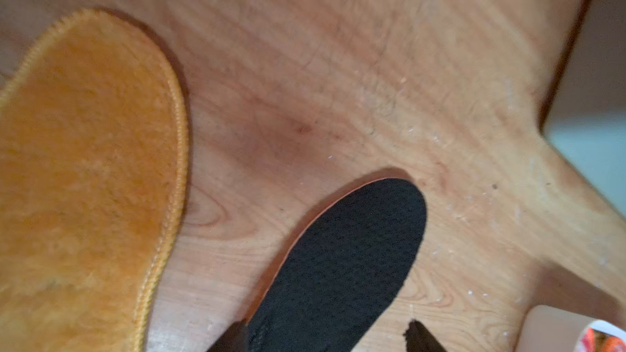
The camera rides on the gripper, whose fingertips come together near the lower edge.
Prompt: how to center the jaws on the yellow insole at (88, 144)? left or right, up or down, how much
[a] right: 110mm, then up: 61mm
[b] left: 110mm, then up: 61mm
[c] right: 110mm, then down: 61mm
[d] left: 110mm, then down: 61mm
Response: [b] left: 110mm, then up: 61mm

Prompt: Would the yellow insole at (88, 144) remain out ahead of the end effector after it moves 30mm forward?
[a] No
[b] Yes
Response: [b] Yes

